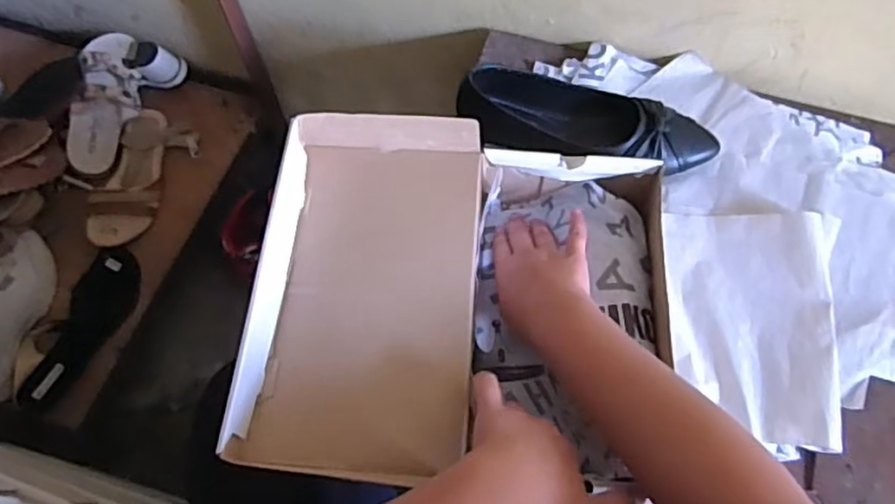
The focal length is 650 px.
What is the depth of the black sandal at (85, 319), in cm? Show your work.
Edge pixels: (134, 256), (25, 408)
Real span across the view ≈ 25.0 cm
Span in pixels = √((134 − 25)² + (408 − 256)²) = 187 px
Depth = focal length × real span / span in pixels = 650 × 25.0 / 187 = 86.9 cm
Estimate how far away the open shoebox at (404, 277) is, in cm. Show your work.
Edge pixels: (242, 332), (671, 332)
Real span across the view ≈ 36.1 cm
Span in pixels = 671 − 242 = 429 px
Depth = focal length × real span / span in pixels = 650 × 36.1 / 429 = 54.7 cm
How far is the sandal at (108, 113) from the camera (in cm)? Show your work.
Edge pixels: (118, 33), (92, 176)
Real span across the view ≈ 21.8 cm
Span in pixels = √((118 − 92)² + (176 − 33)²) = 145 px
Depth = focal length × real span / span in pixels = 650 × 21.8 / 145 = 97.7 cm
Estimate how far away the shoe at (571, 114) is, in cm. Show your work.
Edge pixels: (456, 99), (719, 146)
Real span across the view ≈ 26.6 cm
Span in pixels = √((719 − 456)² + (146 − 99)²) = 267 px
Depth = focal length × real span / span in pixels = 650 × 26.6 / 267 = 64.8 cm
